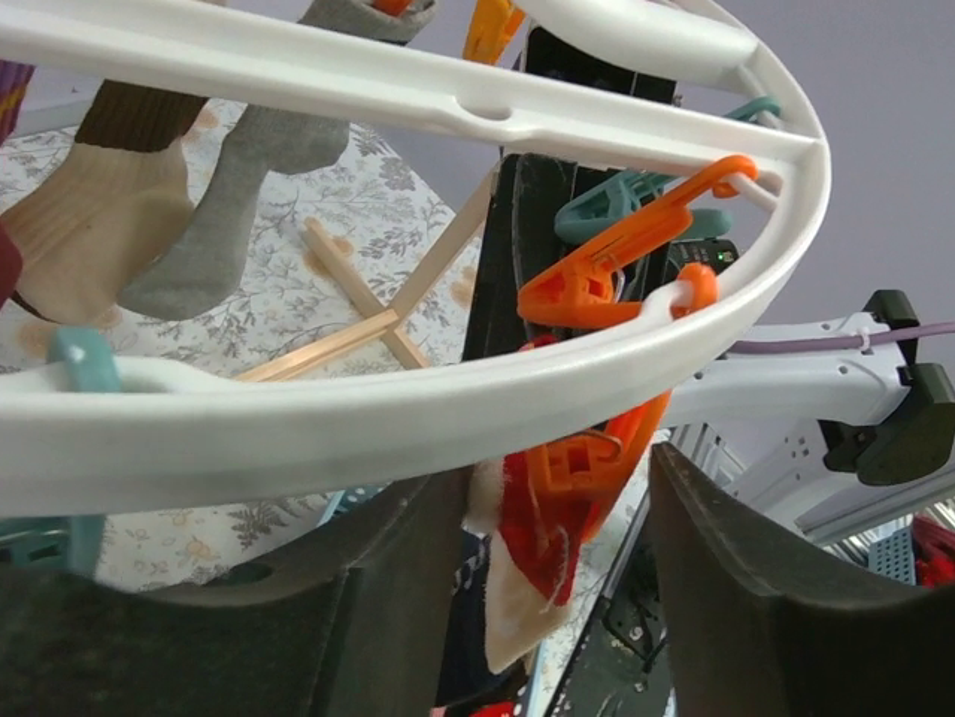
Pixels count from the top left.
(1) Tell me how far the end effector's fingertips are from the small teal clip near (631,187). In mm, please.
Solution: 105 millimeters.
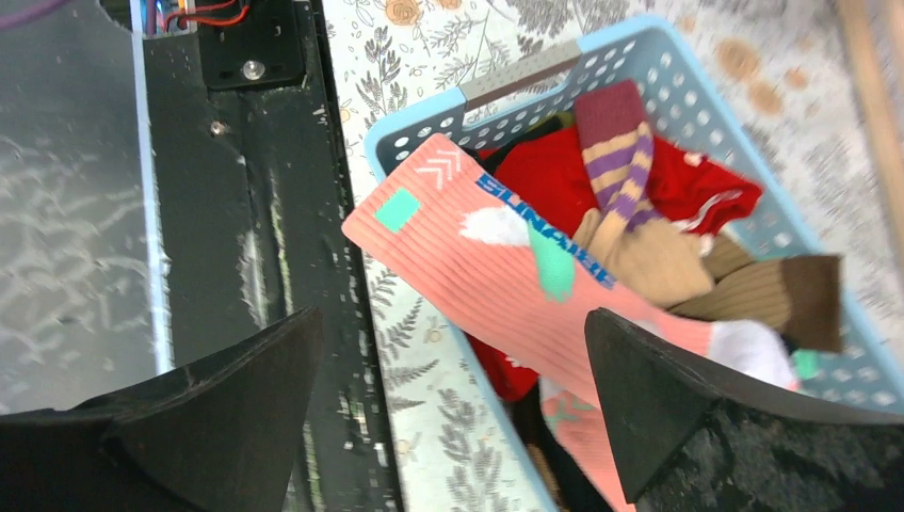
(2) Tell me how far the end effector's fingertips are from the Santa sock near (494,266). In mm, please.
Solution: 80 millimeters.
